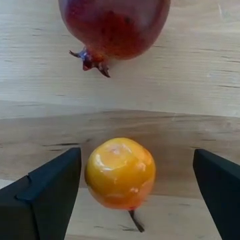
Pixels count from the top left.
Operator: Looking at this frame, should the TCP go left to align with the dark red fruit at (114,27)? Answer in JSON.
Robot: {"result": true}
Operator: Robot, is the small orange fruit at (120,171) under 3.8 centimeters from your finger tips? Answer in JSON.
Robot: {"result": true}
